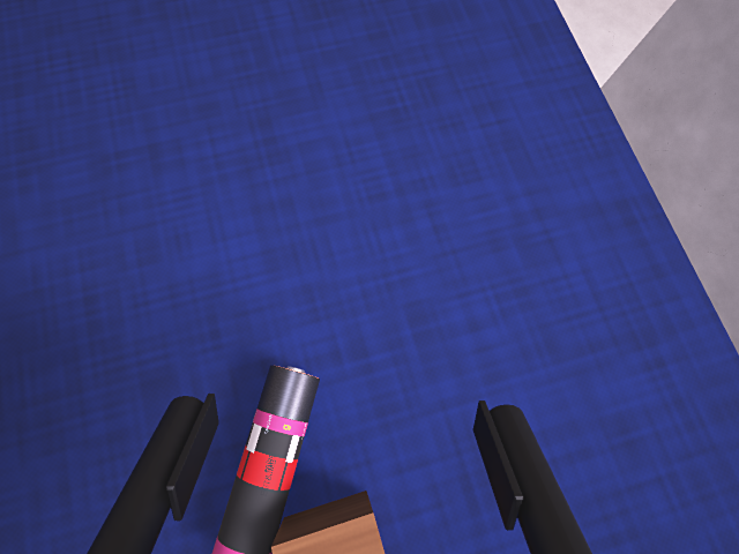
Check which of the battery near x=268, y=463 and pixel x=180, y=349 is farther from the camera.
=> Pixel x=180, y=349
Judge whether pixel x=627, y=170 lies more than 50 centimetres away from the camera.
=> No
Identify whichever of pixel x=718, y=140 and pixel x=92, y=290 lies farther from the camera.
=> Pixel x=718, y=140
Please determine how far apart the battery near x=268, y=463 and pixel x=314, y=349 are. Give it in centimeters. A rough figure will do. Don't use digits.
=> Five centimetres
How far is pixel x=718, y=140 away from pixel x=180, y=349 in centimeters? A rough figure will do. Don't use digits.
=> Fifty-nine centimetres
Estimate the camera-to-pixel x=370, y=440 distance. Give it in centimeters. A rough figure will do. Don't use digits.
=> Eighteen centimetres
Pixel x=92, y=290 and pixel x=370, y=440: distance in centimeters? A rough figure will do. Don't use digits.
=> Fourteen centimetres
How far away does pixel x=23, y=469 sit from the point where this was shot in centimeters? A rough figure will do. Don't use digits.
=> Sixteen centimetres
